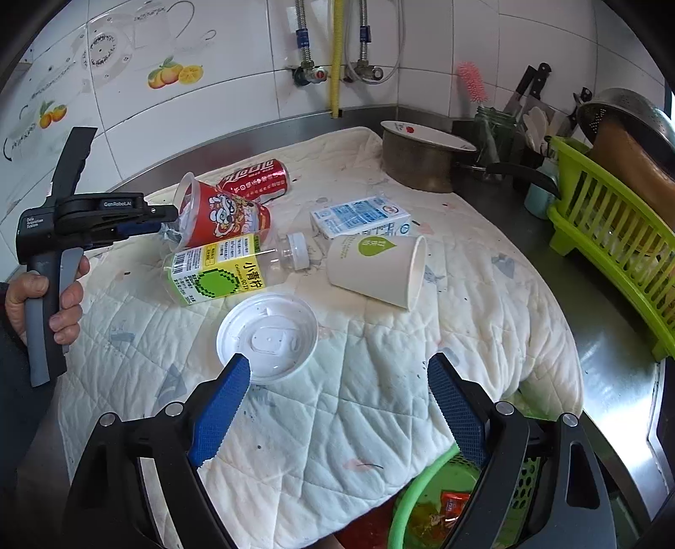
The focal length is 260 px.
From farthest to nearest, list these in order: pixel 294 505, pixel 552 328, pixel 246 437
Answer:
pixel 552 328 → pixel 246 437 → pixel 294 505

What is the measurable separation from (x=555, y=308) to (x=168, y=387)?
445 mm

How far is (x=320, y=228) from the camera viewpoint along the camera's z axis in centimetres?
28.5

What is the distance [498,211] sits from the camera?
0.398 metres

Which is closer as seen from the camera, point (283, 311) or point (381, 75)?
point (283, 311)

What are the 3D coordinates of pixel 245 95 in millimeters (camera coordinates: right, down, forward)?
(-169, -355, 363)

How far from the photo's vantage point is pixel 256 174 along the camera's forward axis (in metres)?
0.363

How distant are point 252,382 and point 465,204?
0.422 m

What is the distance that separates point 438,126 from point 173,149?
0.549m

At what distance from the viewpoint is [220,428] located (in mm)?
72

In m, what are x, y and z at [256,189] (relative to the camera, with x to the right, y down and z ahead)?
(-0.124, -0.152, 0.371)

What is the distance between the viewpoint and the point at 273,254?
254mm

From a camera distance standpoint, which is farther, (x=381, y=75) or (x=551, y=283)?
(x=381, y=75)

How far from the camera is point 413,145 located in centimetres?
36.6

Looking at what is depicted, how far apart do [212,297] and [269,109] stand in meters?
0.385

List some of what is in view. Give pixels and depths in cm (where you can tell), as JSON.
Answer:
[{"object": "white lid", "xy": [268, 336], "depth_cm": 24.1}, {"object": "blue-white carton", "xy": [359, 218], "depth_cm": 29.5}, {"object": "paper cup", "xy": [376, 264], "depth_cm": 22.0}, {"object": "green mesh basket", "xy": [422, 503]}, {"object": "green dish rack", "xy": [612, 224]}, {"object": "yellow-green label", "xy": [220, 270], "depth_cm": 24.5}]

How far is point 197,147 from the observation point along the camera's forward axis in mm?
365

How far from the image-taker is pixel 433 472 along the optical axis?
20.0 cm
